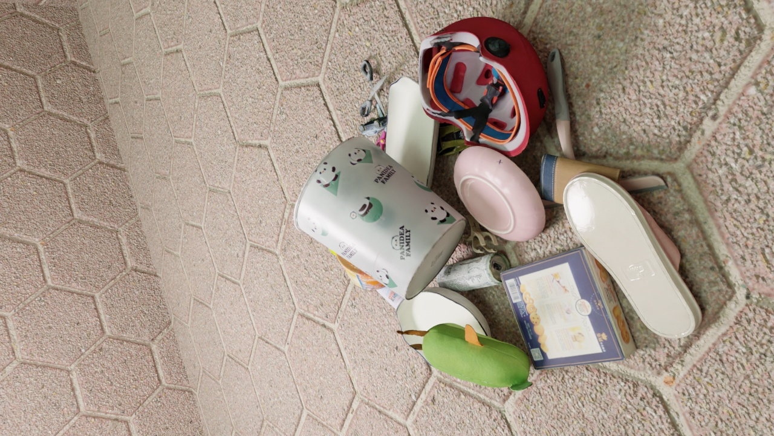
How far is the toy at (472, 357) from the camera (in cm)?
100.4
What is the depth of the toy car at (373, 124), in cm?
119.3
